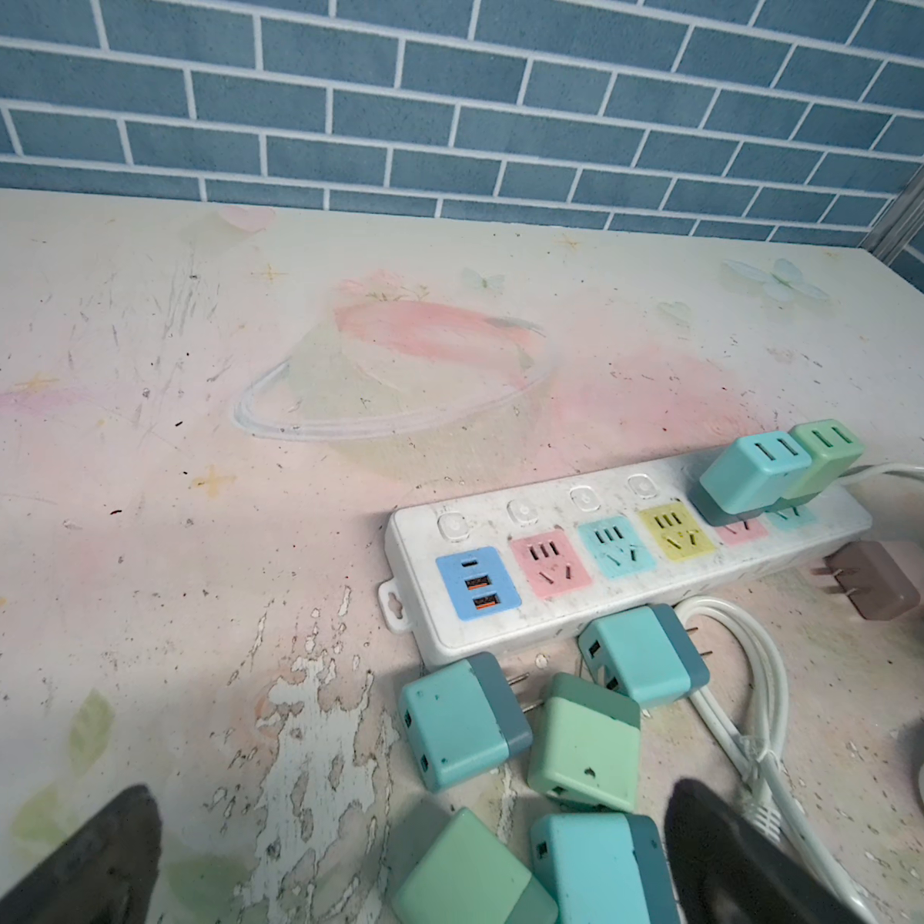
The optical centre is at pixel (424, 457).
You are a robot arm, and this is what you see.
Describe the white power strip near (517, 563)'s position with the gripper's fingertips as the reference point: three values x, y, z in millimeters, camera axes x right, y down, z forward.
[57, -22, 174]
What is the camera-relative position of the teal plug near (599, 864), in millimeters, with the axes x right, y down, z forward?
[73, 127, 196]
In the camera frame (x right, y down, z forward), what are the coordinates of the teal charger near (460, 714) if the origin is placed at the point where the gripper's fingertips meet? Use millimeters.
[24, 33, 127]
